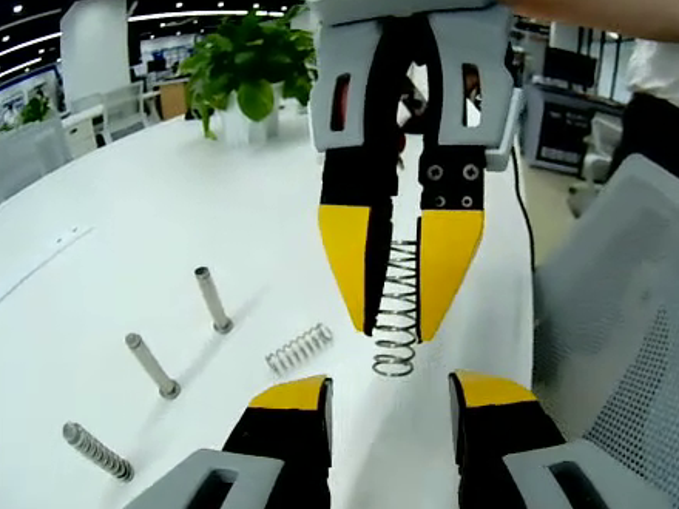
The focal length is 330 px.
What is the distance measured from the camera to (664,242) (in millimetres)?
144

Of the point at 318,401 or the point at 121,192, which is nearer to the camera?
the point at 318,401

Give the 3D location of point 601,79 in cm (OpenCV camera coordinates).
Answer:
(391.5, -262.7, 323.2)

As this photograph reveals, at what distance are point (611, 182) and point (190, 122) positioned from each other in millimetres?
1130

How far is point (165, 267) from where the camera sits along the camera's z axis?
1.075 ft

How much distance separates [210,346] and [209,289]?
4.9 cm

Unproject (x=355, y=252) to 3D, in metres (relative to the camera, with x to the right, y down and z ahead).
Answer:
(0.006, -0.001, 0.115)

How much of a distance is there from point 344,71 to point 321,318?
7.74 inches

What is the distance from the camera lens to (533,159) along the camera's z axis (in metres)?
2.286

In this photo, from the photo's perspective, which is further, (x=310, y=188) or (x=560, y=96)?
(x=560, y=96)

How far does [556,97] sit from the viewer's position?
1.887m

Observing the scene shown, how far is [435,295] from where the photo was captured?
10.5 centimetres

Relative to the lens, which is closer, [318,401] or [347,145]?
[318,401]

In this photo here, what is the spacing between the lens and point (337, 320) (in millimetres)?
265

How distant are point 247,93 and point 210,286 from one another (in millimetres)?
482

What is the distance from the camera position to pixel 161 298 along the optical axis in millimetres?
287

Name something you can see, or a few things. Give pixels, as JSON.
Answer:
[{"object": "held spring", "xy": [401, 304]}]

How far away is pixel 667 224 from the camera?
0.473ft
